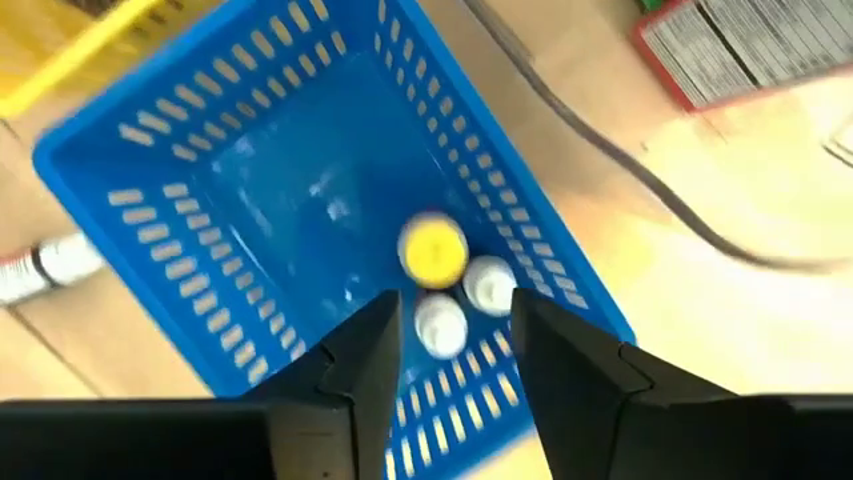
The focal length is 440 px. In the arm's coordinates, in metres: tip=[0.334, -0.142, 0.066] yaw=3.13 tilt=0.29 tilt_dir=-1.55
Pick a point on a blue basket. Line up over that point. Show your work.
Blue basket: at (244, 172)
Going straight down, the gripper lands at: (457, 285)
Offset right in the image ≈ -0.083 m
Offset up in the image ≈ 0.040 m
Image right, in the arm's axes = (cos(yaw), sin(yaw)) = (cos(3.13), sin(3.13)) = (-1.000, 0.012)
Image up, in the arm's axes = (-sin(yaw), cos(yaw)) = (-0.012, -1.000)
Move = offset right × image right + offset up × image up = -0.083 × (-1.000, 0.012) + 0.040 × (-0.012, -1.000) = (0.083, -0.041) m
New position = tip + move = (0.334, -0.142) + (0.083, -0.041) = (0.417, -0.183) m
Length of the move = √(0.083² + (-0.041)²) = 0.093 m
Lined up to begin with (within 0.02 m)? 0.093 ≥ 0.02, so no
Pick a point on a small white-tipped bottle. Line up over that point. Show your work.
Small white-tipped bottle: at (489, 284)
Going straight down, the gripper lands at: (457, 285)
Offset right in the image ≈ 0.011 m
Offset up in the image ≈ 0.001 m
Image right, in the arm's axes = (cos(yaw), sin(yaw)) = (cos(3.13), sin(3.13)) = (-1.000, 0.012)
Image up, in the arm's axes = (-sin(yaw), cos(yaw)) = (-0.012, -1.000)
Move = offset right × image right + offset up × image up = 0.011 × (-1.000, 0.012) + 0.001 × (-0.012, -1.000) = (-0.011, -0.001) m
New position = tip + move = (0.334, -0.142) + (-0.011, -0.001) = (0.323, -0.143) m
Length of the move = √((-0.011)² + (-0.001)²) = 0.011 m
Lined up to begin with (within 0.02 m)? 0.011 < 0.02, so yes
